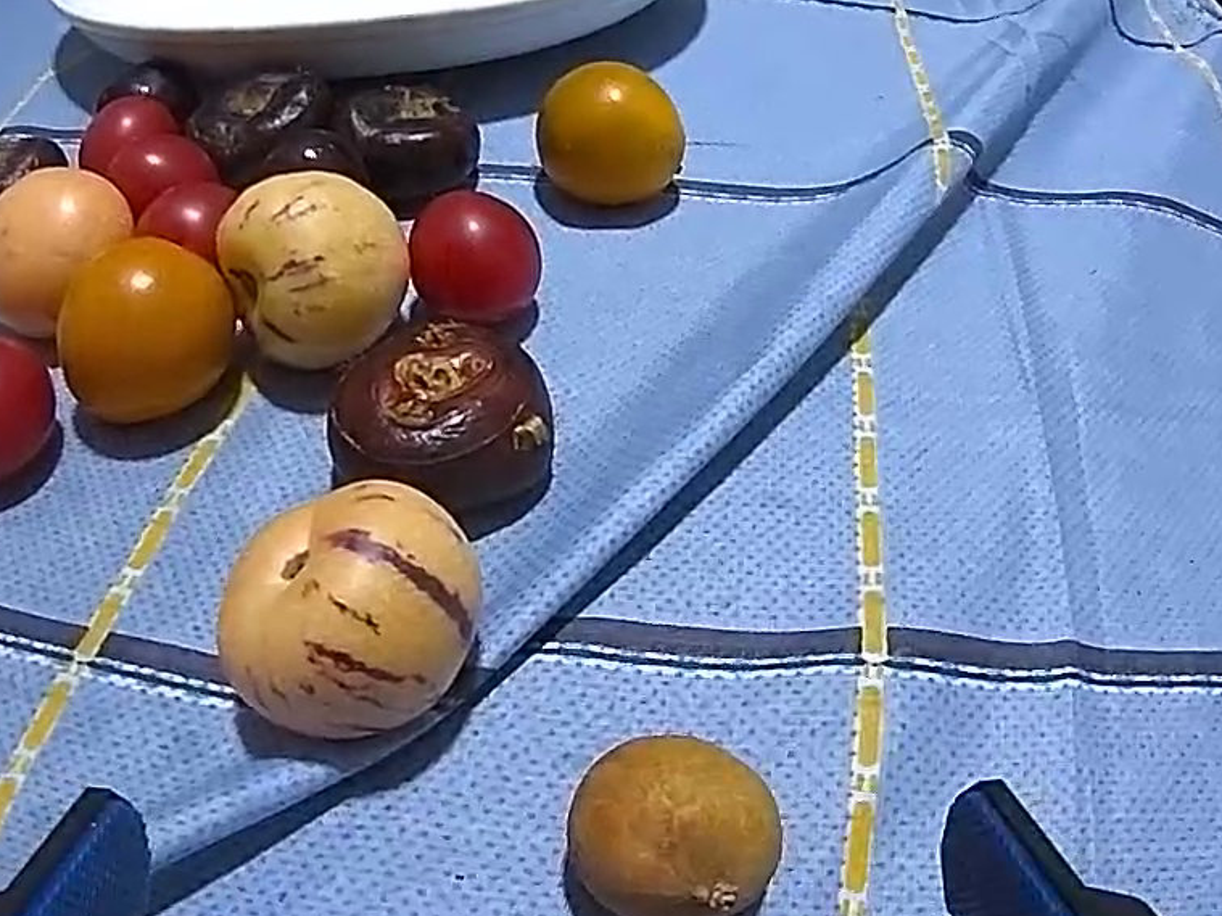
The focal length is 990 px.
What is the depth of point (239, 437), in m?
0.198
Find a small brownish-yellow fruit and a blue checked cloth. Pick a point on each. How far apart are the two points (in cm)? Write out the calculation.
Small brownish-yellow fruit: pixel (672, 825), depth ≈ 12.1 cm
Blue checked cloth: pixel (1172, 512), depth ≈ 18.1 cm
Offset in the image plane ≈ 12.4 cm
Depth offset = 18.1 - 12.1 = 6.0 cm
Total distance = √(offset in the image plane² + depth offset²) = √(12.4² + 6.0²) = 13.8 cm
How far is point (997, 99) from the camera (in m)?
0.260
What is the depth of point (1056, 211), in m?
0.252
